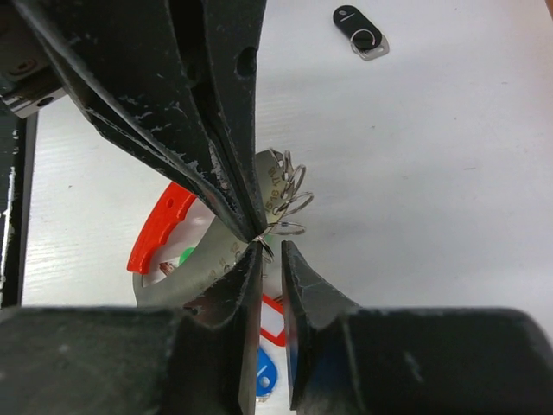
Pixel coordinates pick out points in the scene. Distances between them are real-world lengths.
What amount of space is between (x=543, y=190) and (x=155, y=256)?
0.262 metres

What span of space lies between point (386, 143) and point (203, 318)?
0.205 metres

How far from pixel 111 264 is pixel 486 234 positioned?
0.829 feet

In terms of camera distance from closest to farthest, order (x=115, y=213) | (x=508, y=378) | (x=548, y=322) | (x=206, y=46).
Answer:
(x=508, y=378)
(x=206, y=46)
(x=548, y=322)
(x=115, y=213)

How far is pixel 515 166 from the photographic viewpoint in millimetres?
223

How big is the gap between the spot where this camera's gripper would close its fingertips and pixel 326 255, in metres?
0.082

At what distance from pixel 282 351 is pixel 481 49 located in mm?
259

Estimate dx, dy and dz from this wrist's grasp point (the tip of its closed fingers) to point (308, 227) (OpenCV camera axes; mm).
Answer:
(24, -4, 79)

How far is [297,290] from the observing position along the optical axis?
9.0cm

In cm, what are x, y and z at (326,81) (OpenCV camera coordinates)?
(3.8, -9.7, 25.7)

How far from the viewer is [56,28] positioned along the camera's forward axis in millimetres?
48

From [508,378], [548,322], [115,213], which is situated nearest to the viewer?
[508,378]

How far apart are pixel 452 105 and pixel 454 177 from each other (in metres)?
0.055

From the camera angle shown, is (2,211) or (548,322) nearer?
(548,322)

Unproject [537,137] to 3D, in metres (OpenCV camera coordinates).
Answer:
(0.178, -0.049, 0.227)

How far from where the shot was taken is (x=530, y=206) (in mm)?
216

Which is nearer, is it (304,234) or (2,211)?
(304,234)

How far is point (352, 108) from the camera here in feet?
0.815

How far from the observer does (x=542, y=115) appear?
0.231m

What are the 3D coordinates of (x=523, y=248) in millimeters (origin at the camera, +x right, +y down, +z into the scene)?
(155, 25, 209)

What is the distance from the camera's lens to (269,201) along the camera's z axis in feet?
0.519

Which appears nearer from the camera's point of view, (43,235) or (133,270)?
(133,270)

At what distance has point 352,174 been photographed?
0.770 ft

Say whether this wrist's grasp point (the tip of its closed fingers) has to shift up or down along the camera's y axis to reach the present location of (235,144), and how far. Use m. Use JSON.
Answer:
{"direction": "up", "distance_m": 0.036}

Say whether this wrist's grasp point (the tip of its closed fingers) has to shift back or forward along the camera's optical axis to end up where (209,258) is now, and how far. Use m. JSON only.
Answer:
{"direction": "forward", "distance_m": 0.043}

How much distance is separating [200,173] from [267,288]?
0.445ft

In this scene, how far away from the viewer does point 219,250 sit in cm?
18.9
